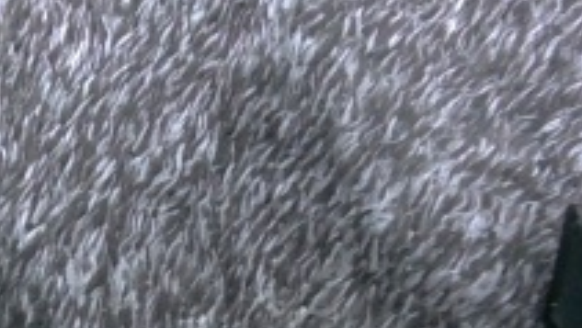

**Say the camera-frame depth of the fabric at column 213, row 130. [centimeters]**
9.7

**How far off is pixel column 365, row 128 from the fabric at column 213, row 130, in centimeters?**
2.4

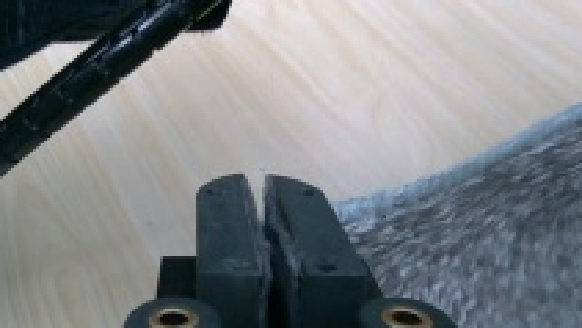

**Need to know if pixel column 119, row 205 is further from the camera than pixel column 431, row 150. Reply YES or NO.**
NO

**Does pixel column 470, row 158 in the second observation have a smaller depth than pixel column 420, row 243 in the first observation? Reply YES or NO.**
NO

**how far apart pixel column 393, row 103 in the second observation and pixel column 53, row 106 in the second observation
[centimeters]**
23.6

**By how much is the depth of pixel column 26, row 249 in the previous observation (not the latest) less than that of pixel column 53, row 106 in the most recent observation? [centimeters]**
2.7

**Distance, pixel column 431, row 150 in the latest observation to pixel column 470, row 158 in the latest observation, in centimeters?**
1.8

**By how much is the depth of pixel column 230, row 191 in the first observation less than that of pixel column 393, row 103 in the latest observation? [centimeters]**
23.3

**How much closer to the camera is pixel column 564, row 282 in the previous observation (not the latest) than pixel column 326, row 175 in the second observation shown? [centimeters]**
19.8

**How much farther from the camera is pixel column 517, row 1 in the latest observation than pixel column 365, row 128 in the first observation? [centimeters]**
31.0

